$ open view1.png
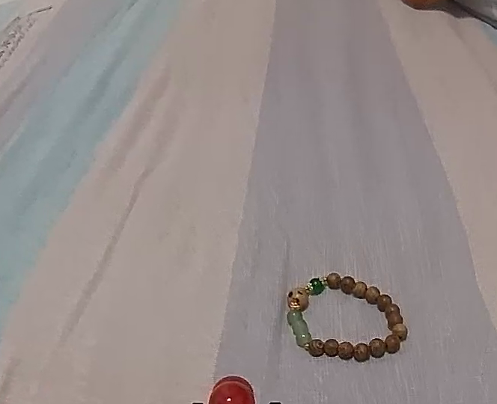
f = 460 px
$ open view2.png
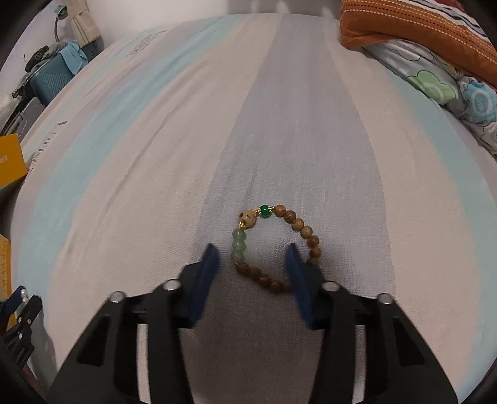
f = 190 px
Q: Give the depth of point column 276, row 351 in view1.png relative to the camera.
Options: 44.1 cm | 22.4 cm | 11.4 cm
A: 22.4 cm
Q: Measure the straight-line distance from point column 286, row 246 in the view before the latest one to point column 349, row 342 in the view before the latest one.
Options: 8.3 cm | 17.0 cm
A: 8.3 cm
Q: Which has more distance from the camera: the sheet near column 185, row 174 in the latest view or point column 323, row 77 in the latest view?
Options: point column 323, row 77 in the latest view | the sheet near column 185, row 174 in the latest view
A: point column 323, row 77 in the latest view
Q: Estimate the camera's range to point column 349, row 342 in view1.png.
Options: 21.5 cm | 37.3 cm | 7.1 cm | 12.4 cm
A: 21.5 cm
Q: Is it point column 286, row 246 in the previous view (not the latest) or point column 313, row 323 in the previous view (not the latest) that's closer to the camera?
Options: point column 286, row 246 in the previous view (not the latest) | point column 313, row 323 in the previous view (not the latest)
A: point column 313, row 323 in the previous view (not the latest)
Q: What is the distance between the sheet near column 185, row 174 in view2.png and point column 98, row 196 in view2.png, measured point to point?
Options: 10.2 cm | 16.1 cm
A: 10.2 cm
